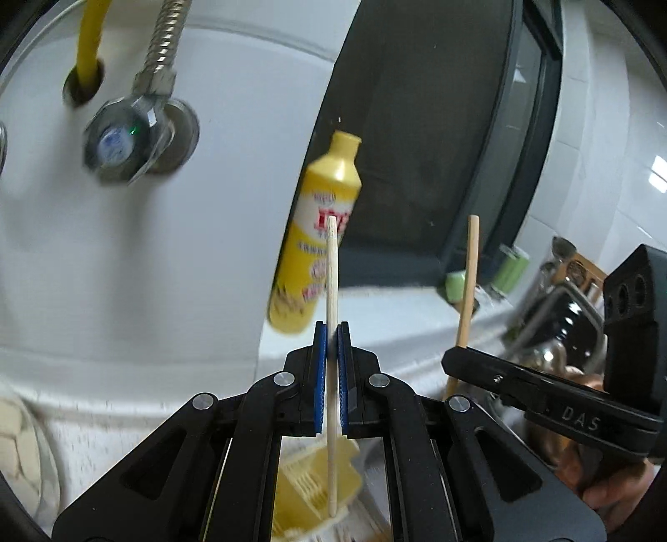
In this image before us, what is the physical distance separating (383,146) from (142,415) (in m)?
0.499

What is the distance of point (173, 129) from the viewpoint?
0.401 feet

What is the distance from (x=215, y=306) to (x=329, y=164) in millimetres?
170

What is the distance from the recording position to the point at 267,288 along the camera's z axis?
0.748ft

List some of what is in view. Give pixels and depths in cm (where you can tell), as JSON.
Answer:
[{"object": "yellow utensil holder", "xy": [309, 488]}, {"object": "water valve", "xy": [125, 138]}, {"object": "thin pale chopstick", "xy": [332, 259], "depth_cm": 12.6}, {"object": "yellow detergent bottle", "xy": [321, 234]}]

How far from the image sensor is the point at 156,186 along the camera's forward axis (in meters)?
0.140

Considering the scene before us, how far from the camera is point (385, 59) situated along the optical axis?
262 millimetres

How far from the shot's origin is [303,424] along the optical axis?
6.5 cm

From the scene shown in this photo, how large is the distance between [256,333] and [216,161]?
0.170 meters

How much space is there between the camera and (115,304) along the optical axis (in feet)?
0.536

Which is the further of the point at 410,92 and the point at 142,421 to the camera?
the point at 410,92

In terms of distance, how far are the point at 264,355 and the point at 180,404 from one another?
0.456 ft

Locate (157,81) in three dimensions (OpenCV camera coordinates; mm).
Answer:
(-81, -89, 75)

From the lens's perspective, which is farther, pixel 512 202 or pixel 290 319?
pixel 512 202

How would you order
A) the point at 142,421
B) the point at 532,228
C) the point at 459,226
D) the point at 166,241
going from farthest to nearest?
the point at 532,228
the point at 459,226
the point at 142,421
the point at 166,241

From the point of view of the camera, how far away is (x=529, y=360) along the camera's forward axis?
0.452 meters

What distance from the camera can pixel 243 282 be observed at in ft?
0.699

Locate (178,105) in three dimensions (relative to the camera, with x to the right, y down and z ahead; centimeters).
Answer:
(-9.5, -10.5, 11.7)
